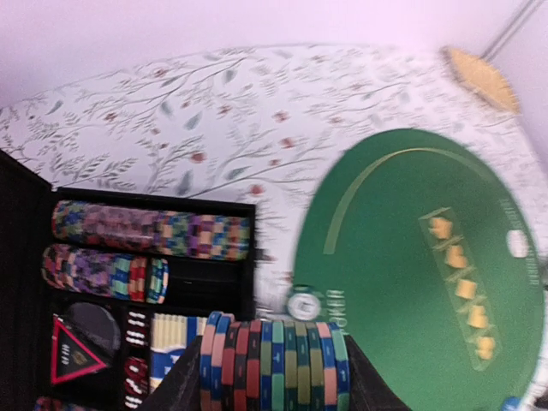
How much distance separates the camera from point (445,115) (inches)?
17.4
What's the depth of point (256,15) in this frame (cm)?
34.9
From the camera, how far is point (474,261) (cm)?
33.4
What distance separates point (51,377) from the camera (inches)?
6.9
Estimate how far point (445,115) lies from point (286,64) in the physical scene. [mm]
295
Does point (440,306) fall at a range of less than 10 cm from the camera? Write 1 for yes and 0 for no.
0
